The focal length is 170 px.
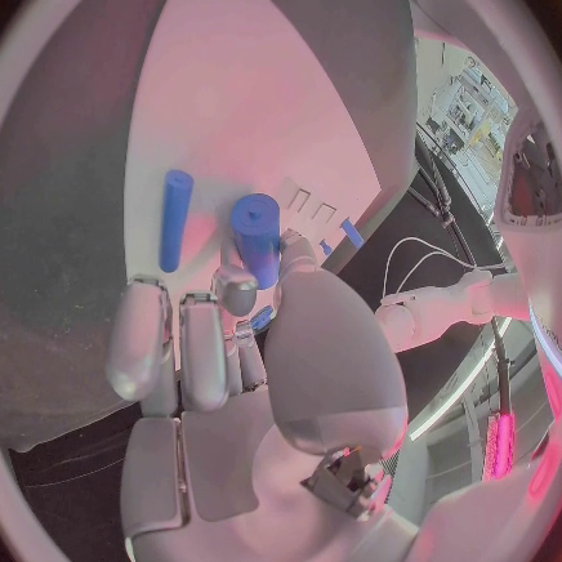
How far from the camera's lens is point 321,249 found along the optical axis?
28.9 centimetres

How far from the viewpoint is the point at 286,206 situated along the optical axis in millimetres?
148

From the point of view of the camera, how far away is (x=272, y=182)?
0.393 feet

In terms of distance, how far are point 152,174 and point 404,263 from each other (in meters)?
0.83

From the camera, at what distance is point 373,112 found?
13.2cm

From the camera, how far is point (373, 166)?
0.704 ft

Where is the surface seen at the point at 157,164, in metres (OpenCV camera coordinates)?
(-0.056, -0.044, 0.061)

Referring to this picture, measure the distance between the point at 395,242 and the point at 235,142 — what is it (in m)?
0.77

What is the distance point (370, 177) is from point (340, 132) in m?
0.14

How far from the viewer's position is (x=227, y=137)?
7.7 centimetres

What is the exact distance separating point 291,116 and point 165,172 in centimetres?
7.8

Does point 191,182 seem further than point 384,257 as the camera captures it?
No

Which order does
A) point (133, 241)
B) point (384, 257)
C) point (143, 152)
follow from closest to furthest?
point (143, 152) → point (133, 241) → point (384, 257)

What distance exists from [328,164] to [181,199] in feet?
0.44

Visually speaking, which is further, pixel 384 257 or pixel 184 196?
pixel 384 257

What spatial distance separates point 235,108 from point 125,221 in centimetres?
7.3

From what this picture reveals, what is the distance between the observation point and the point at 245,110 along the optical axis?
7.2 cm

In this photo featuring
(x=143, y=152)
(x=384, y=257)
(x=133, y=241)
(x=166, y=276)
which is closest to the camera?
(x=143, y=152)

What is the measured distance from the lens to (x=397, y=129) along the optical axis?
184mm

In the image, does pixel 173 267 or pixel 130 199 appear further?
pixel 173 267

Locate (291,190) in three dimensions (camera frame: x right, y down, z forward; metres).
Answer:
(0.010, -0.061, 0.139)

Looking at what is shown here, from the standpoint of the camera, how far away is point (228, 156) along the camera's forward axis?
85 mm

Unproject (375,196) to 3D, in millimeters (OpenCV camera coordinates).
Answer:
(198, -140, 317)
